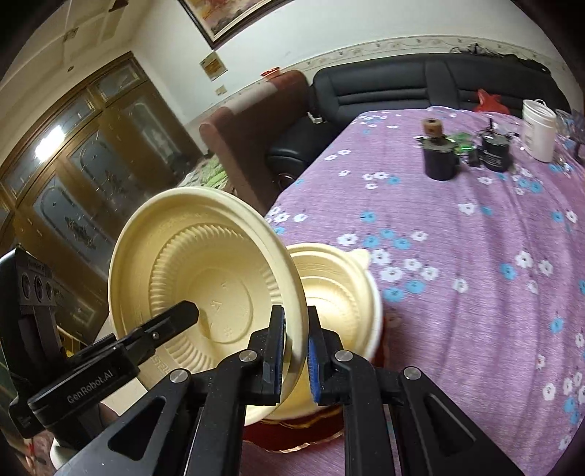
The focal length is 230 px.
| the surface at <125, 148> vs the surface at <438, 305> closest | The surface at <438, 305>. |
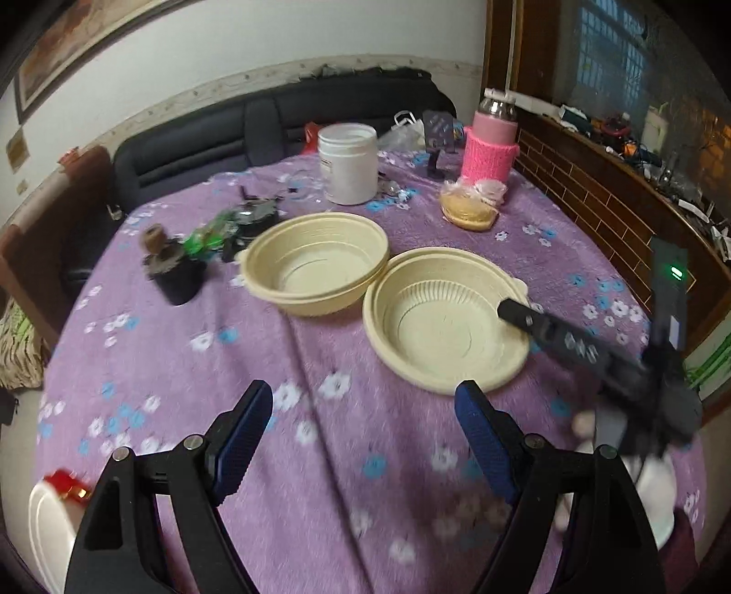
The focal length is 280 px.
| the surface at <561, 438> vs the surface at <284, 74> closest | The surface at <561, 438>. |
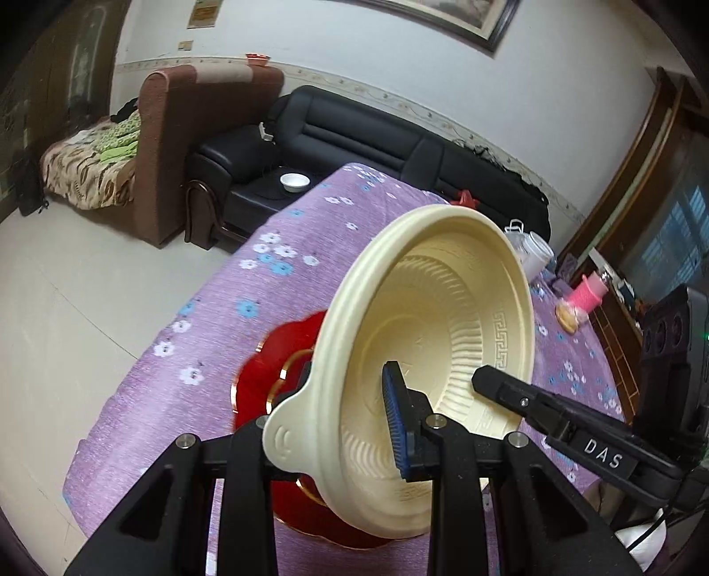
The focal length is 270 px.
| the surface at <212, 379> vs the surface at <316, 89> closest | The surface at <212, 379>. |
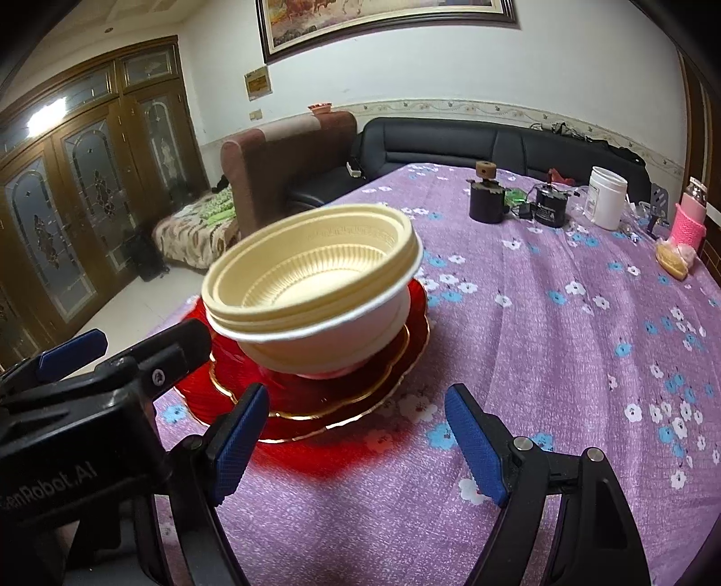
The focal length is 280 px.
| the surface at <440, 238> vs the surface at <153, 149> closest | The surface at <440, 238>. |
